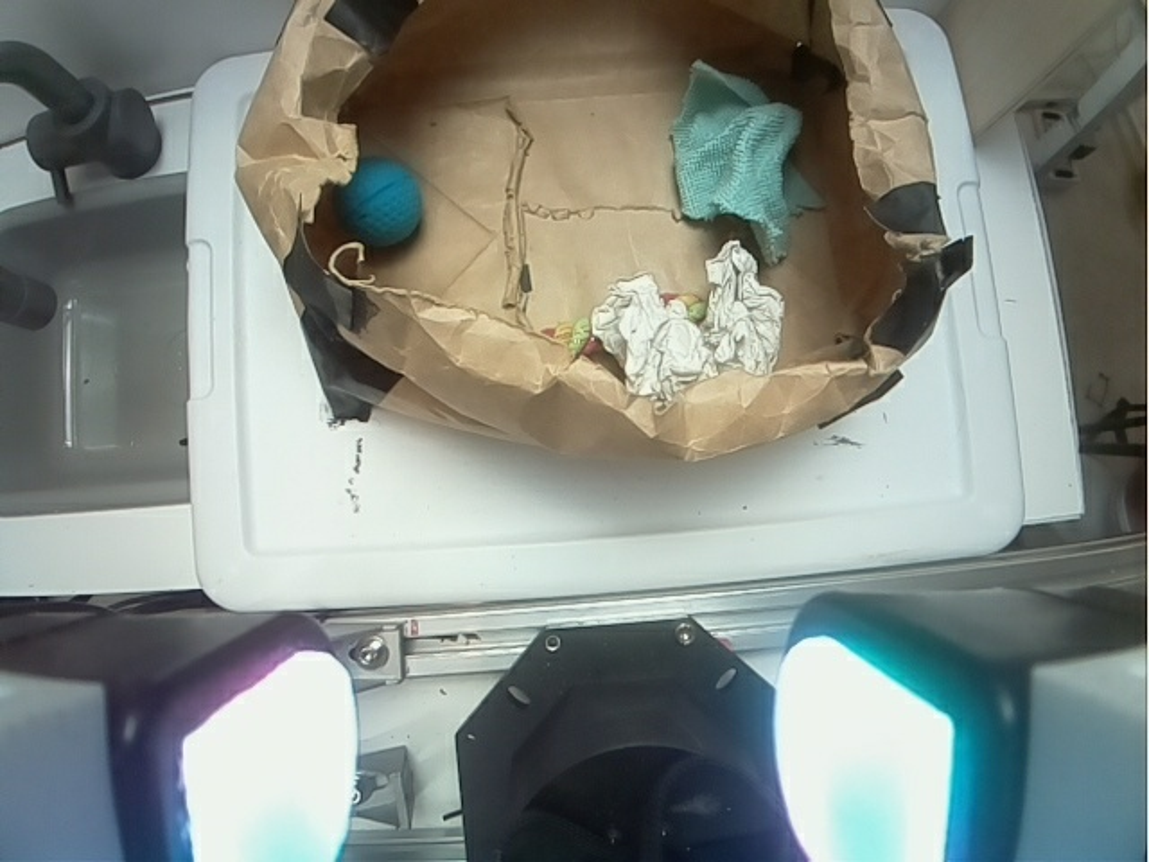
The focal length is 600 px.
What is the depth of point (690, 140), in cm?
29.0
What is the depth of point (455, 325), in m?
0.19
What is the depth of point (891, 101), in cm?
19.3
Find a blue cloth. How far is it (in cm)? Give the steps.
Pixel: (736, 151)
Edge pixels: (673, 125), (820, 205)
Apparent size = √((820 - 673)² + (205 - 125)²) = 167 px
True size ≈ 8.3 cm
Distance from the camera = focal length × true size / apparent size = 600 × 8.3 / 167 = 29.8 cm
